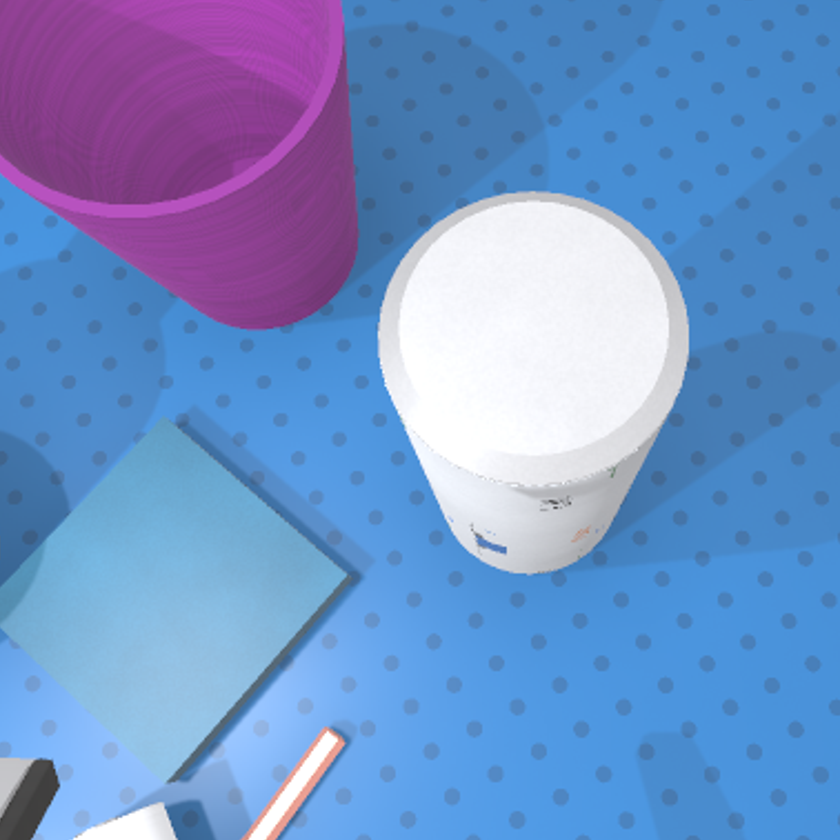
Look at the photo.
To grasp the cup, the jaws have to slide left.
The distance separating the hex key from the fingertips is eighteen centimetres.
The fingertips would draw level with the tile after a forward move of fourteen centimetres.
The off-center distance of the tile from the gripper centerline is ten centimetres left.
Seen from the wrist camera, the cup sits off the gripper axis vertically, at three centimetres up.
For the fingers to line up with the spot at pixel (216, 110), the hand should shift ten centimetres left.
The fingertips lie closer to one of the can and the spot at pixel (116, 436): the can.
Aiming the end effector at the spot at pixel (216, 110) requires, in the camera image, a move up.
